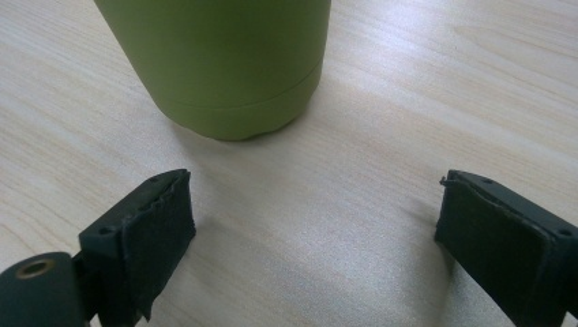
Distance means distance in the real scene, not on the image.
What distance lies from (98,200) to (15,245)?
2.8cm

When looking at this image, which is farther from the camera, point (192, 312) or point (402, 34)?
point (402, 34)

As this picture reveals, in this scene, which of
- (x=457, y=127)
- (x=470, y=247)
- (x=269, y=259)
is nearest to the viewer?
(x=470, y=247)

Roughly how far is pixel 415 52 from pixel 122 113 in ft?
0.449

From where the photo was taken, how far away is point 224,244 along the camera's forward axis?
100mm

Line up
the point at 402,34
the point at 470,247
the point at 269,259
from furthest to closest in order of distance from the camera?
the point at 402,34 > the point at 269,259 > the point at 470,247

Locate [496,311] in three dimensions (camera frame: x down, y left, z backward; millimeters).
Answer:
(46, -65, -91)

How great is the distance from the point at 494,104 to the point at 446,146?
0.034 metres

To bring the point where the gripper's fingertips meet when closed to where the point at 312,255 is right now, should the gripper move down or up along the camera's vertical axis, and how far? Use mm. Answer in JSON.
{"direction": "down", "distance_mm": 24}

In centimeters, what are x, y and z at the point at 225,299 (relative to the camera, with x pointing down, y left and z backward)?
(4.3, 2.0, -9.2)

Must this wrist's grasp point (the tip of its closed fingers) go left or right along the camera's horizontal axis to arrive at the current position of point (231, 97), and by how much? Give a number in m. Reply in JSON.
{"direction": "left", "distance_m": 0.026}

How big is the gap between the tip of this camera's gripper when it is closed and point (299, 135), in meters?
0.020

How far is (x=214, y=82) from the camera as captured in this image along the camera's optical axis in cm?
8.4

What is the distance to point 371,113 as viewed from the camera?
126mm

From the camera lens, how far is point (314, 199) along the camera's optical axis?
10.8cm

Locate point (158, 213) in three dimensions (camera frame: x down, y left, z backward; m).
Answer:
(0.012, 0.030, -0.068)

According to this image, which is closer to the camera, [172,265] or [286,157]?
[172,265]

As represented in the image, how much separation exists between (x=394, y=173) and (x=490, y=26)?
4.16 inches

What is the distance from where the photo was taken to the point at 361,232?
0.336ft

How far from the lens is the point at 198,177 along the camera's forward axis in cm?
11.1

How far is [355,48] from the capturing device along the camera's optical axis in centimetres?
14.4

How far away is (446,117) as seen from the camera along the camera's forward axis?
12.5 cm

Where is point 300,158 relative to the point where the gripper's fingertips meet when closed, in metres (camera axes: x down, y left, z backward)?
(-0.008, 0.004, -0.003)

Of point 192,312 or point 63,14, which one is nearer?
point 192,312

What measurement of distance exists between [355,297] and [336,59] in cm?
10.3

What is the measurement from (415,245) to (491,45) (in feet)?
0.370

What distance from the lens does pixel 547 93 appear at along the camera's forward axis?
0.131 meters
